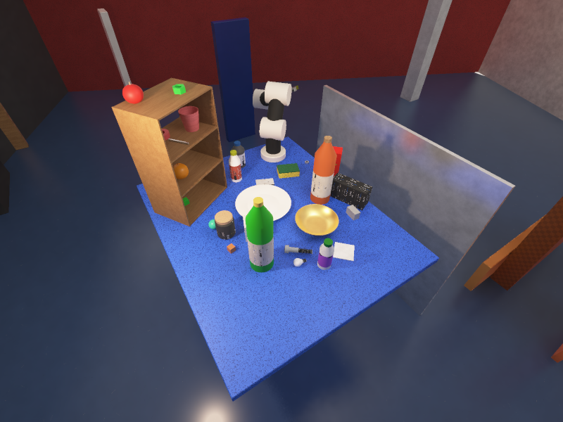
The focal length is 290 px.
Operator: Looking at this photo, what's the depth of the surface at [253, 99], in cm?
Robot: Approx. 163 cm
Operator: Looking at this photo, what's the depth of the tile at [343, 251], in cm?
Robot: Approx. 113 cm
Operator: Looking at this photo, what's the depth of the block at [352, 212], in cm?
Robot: Approx. 123 cm
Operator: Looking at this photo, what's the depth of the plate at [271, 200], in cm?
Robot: Approx. 133 cm
